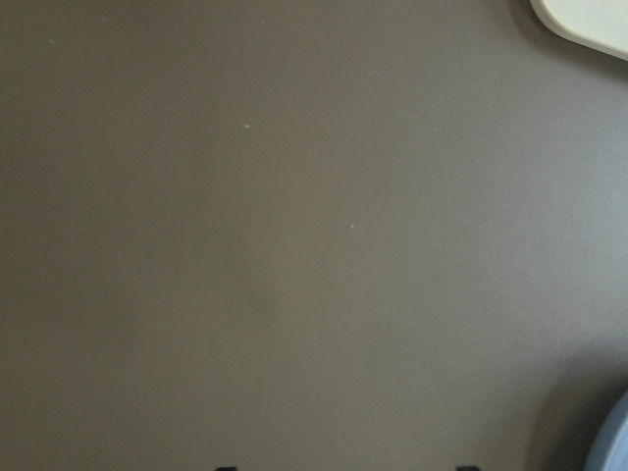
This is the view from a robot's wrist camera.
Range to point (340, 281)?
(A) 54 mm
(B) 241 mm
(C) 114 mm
(B)
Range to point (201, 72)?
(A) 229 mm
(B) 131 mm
(A)
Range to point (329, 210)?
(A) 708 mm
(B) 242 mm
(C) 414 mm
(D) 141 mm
(B)
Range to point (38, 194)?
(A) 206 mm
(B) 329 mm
(A)
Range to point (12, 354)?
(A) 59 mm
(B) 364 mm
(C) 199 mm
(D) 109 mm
(C)
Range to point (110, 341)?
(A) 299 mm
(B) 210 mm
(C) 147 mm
(B)
